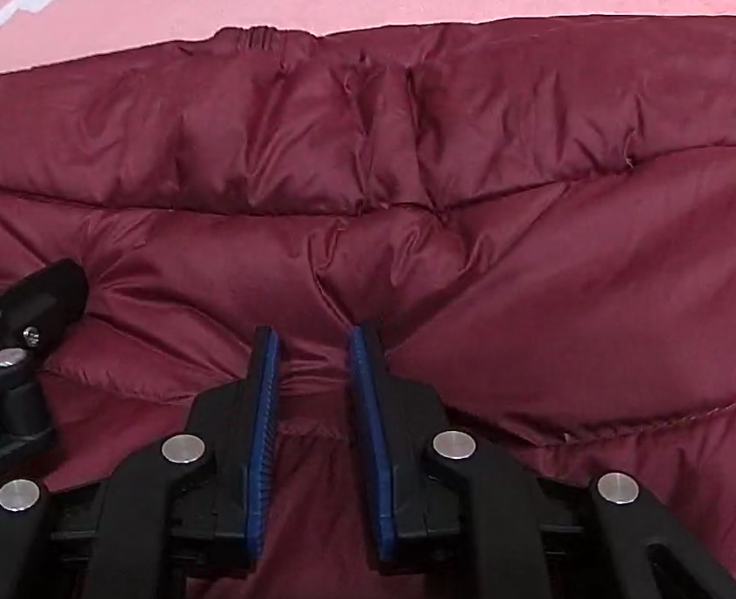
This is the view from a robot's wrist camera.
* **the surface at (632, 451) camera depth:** 3.8 inches
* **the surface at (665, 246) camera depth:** 4.2 inches
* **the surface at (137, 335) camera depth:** 5.3 inches
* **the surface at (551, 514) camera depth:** 2.9 inches
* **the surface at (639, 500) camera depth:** 2.7 inches
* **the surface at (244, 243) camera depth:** 5.2 inches
